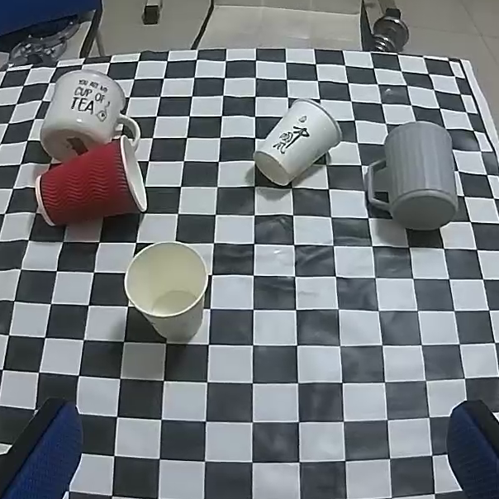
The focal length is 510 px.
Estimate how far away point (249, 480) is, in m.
0.463
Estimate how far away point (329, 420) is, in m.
0.494
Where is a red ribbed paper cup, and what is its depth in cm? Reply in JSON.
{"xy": [92, 195], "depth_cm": 53.8}
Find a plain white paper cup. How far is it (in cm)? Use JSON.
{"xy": [168, 290], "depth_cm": 48.8}
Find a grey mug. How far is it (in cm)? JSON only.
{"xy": [418, 187], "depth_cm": 54.5}
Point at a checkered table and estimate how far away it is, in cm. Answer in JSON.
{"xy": [268, 416], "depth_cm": 49.4}
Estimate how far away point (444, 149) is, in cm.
57.0
